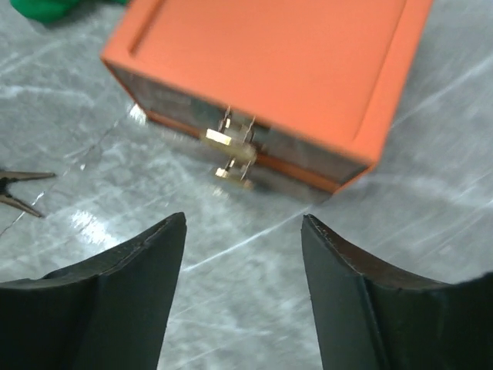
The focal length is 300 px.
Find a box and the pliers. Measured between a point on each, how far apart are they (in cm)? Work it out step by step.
Box: at (286, 86), depth ≈ 16.5 cm
Pliers: at (21, 206), depth ≈ 29.5 cm
Gap in the image plane ≈ 25.7 cm
Depth gap = 29.5 - 16.5 = 13.0 cm
Total distance = √(gap in the image plane² + depth gap²) = √(25.7² + 13.0²) = 28.8 cm
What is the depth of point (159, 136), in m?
0.315
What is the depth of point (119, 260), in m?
0.088
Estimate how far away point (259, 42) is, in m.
0.171
